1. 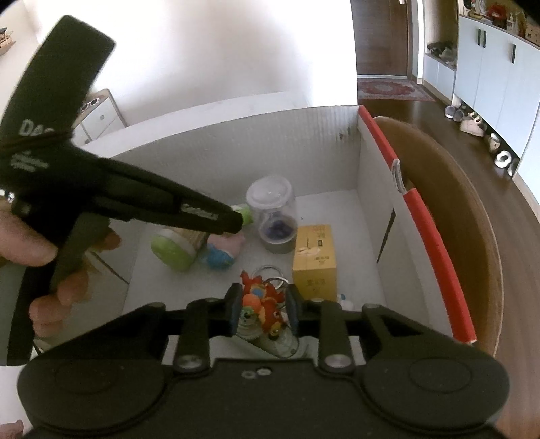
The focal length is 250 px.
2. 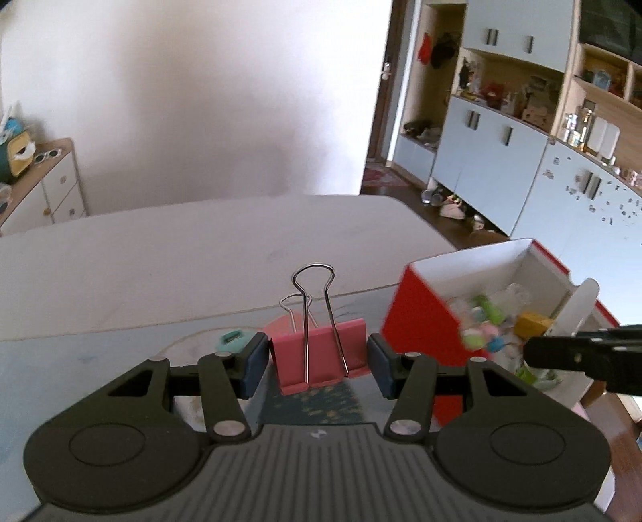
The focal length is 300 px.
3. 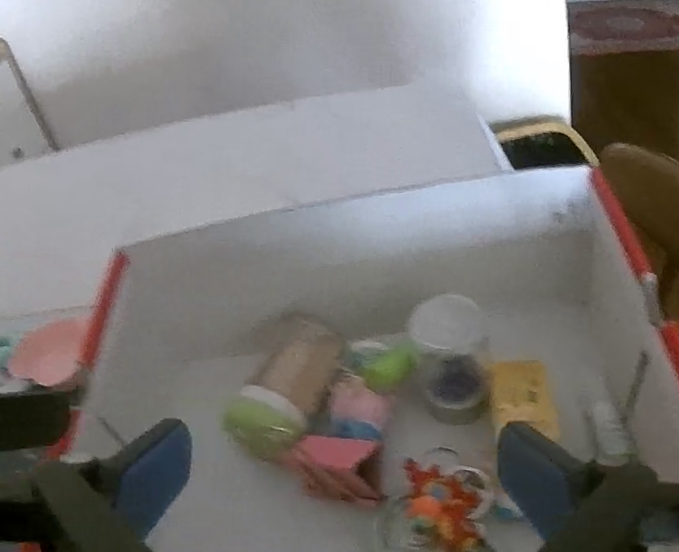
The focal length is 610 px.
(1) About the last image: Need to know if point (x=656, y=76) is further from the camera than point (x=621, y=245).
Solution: yep
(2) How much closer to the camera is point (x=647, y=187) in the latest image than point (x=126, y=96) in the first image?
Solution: 0.593 metres
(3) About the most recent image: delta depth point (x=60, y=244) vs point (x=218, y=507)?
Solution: 0.209 metres
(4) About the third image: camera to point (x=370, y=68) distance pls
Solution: 1.217 metres
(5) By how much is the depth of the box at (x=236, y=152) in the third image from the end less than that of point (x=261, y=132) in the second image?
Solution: 0.874 metres
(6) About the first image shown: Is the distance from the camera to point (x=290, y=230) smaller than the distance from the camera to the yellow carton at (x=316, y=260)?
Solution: nope
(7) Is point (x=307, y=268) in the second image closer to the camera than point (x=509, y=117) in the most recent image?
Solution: yep
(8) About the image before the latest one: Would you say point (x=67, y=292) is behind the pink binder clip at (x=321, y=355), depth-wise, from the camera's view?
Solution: yep
